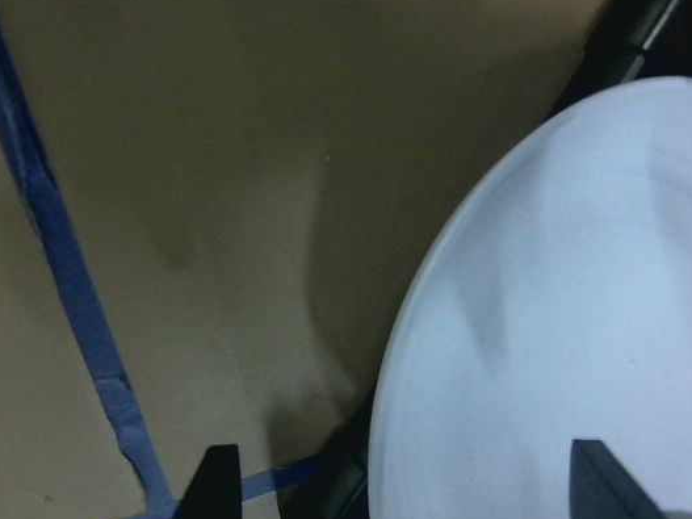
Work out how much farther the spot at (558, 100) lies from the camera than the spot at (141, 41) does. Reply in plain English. About 1.6 inches.
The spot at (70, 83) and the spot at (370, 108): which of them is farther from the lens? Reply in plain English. The spot at (370, 108) lies farther out.
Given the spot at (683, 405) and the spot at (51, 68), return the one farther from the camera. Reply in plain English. Probably the spot at (683, 405).
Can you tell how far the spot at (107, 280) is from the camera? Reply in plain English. Close to 7.1 inches.
